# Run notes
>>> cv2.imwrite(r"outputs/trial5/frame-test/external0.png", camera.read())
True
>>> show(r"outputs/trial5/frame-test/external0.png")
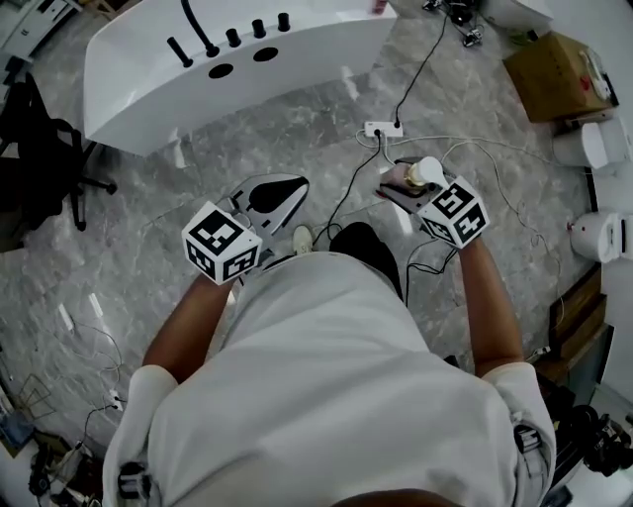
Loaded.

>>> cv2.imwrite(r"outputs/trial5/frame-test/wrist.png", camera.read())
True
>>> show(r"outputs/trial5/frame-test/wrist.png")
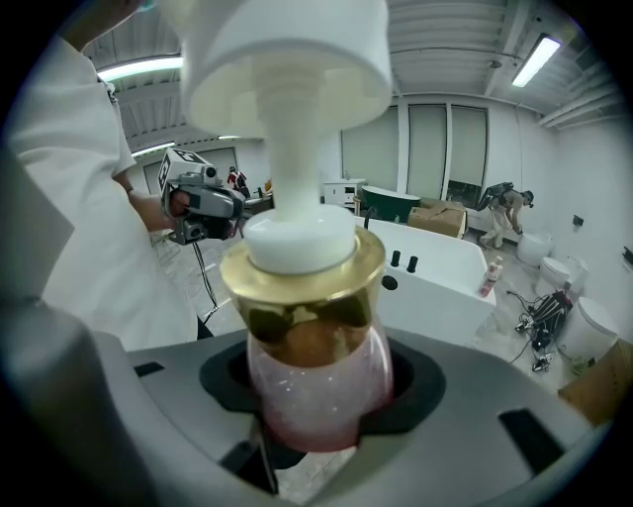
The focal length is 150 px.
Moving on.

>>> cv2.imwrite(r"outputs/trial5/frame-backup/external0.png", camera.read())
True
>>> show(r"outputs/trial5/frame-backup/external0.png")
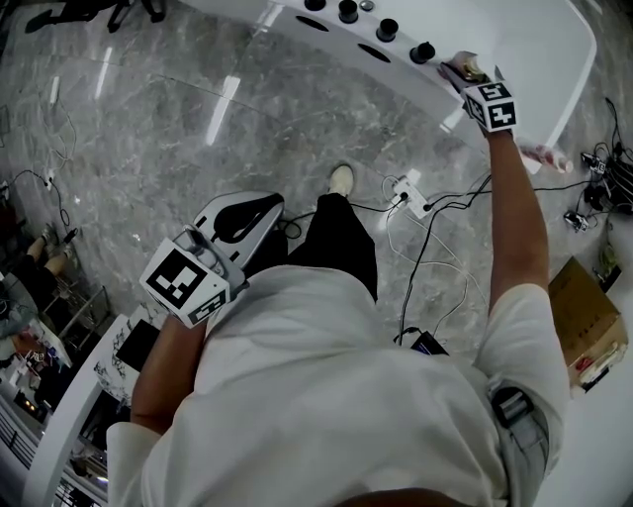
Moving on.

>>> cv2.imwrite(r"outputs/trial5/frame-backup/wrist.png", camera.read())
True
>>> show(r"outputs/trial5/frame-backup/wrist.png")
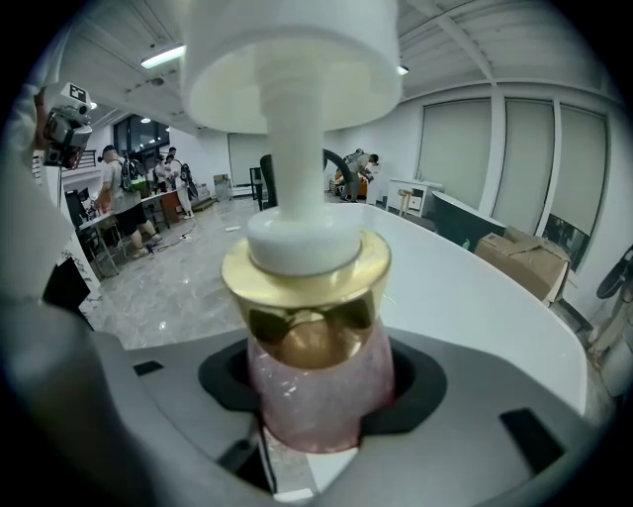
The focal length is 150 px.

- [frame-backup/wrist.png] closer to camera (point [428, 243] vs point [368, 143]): Point [428, 243].
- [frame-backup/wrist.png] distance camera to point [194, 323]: 78 centimetres.
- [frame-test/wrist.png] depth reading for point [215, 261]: 215 centimetres.
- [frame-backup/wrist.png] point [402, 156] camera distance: 289 centimetres.
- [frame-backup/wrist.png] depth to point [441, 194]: 203 centimetres.
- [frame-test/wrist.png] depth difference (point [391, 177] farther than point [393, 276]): 233 centimetres.
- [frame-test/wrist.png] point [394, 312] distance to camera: 90 centimetres.
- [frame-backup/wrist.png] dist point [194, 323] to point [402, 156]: 445 centimetres.
